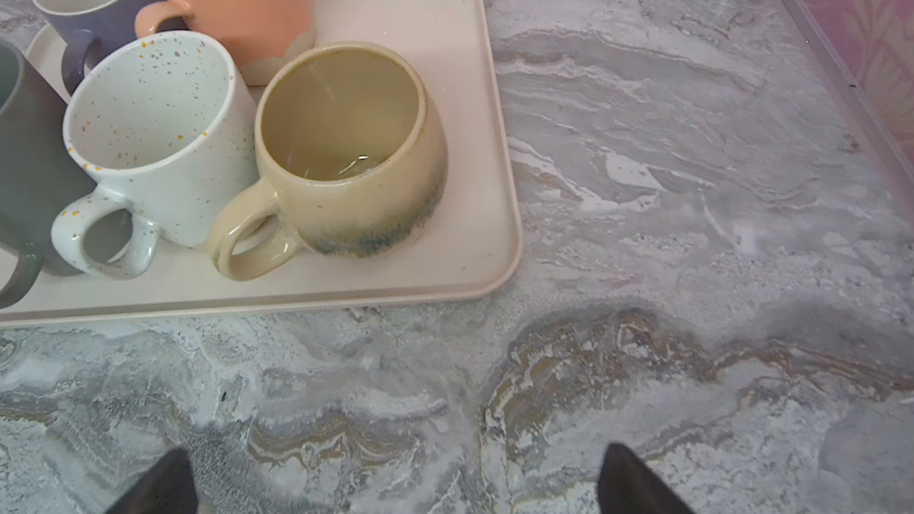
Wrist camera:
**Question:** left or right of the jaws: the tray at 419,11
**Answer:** The side of the gripper that the tray at 419,11 is on is the right.

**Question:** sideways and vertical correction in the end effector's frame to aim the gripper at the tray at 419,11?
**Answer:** To center the tray at 419,11 on the tool axis, the gripper moves 2.7 cm to the right and 3.5 cm up.

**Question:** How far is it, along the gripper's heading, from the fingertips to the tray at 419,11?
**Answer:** The gripper's remaining advance to be level with the tray at 419,11 is 35.3 cm.

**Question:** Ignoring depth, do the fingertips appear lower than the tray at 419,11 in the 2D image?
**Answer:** Yes.

